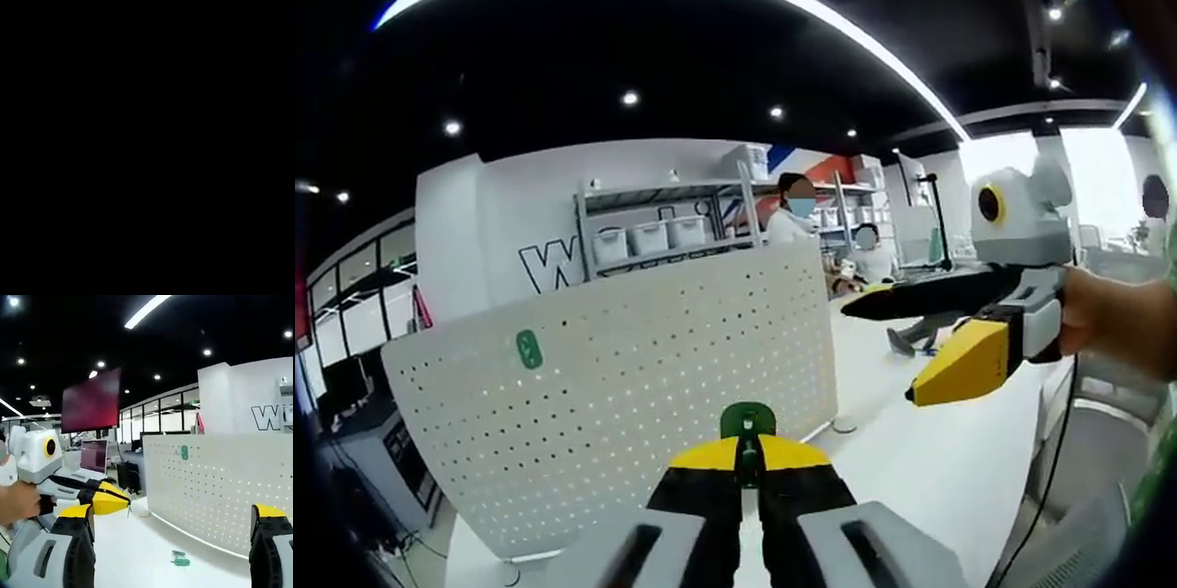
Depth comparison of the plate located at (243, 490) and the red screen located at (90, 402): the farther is the red screen.
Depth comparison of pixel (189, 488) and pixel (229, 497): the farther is pixel (189, 488).
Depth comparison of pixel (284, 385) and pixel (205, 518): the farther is pixel (284, 385).
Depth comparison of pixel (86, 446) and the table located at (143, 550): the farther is pixel (86, 446).
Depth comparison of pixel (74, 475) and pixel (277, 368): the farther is pixel (277, 368).
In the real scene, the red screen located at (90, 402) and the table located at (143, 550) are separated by 83.2 cm, point to point.
